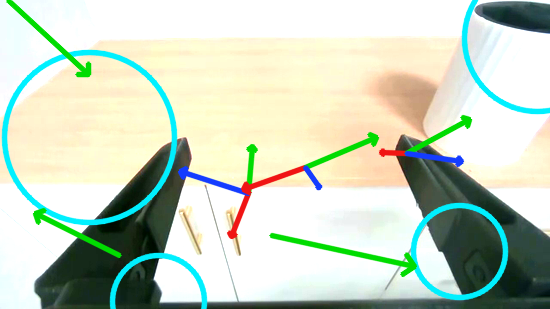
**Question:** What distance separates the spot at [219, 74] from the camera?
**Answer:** About 0.640m

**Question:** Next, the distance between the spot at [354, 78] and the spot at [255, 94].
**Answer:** About 0.229m

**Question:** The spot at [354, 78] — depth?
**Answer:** About 0.622m

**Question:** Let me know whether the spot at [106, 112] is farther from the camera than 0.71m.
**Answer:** No

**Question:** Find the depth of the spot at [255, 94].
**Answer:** About 0.570m

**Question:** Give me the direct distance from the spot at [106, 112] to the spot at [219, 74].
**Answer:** About 0.247m

